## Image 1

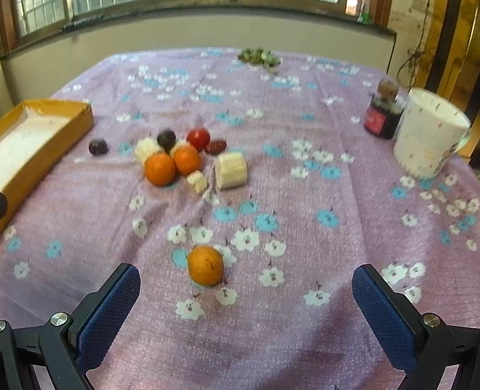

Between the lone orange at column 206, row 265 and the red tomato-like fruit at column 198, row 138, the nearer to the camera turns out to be the lone orange.
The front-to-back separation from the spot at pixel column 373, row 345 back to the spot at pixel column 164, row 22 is 94.2 cm.
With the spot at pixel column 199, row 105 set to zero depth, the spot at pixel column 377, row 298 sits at -32.2 cm.
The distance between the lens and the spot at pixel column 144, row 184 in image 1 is 27.2 cm.
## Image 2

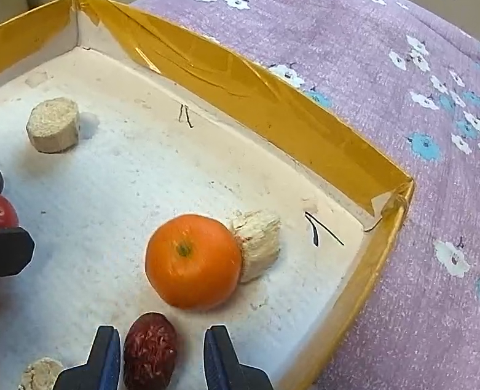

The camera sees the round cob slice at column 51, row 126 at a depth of 16.5 cm.
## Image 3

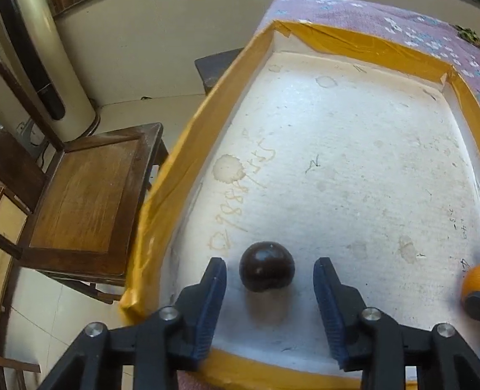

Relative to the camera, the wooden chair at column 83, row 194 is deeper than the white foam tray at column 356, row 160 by 40.8 cm.
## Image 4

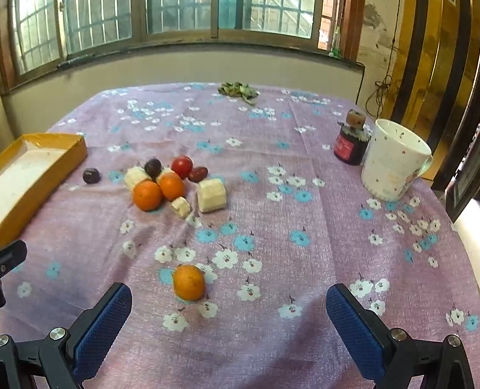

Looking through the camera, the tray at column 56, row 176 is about 28.4 cm away.
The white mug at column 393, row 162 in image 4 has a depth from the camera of 27.0 cm.
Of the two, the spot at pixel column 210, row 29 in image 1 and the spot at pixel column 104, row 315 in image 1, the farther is the spot at pixel column 210, row 29 in image 1.
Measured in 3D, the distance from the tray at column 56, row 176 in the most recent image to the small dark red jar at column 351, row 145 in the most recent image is 49.1 cm.
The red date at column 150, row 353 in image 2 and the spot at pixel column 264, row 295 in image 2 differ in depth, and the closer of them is the red date at column 150, row 353 in image 2.
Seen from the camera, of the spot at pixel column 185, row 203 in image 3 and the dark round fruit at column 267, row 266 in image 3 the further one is the spot at pixel column 185, row 203 in image 3.
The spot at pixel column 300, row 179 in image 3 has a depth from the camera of 16.7 cm.
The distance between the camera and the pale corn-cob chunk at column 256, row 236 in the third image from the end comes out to 14.2 cm.
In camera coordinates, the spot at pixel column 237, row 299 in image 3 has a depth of 12.8 cm.
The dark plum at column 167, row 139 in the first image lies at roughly 28.2 cm from the camera.
